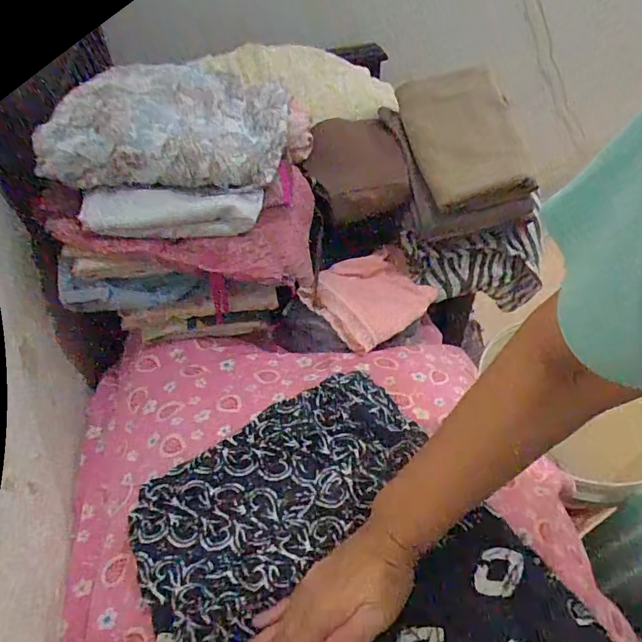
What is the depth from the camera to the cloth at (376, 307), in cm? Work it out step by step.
Edges: (318, 315), (400, 251)
True size parallel to the image plane ≈ 13.8 cm
Apparent size = √((400 - 318)² + (315 - 251)²) = 104 px
Focal length ≈ 480 px
Distance = focal length × true size / apparent size = 480 × 13.8 / 104 = 63.7 cm
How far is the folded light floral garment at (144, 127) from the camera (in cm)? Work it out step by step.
Edges: (34, 130), (288, 125)
True size parallel to the image plane ≈ 30.1 cm
Apparent size = √((288 - 34)² + (130 - 125)²) = 254 px
Distance = focal length × true size / apparent size = 480 × 30.1 / 254 = 56.9 cm
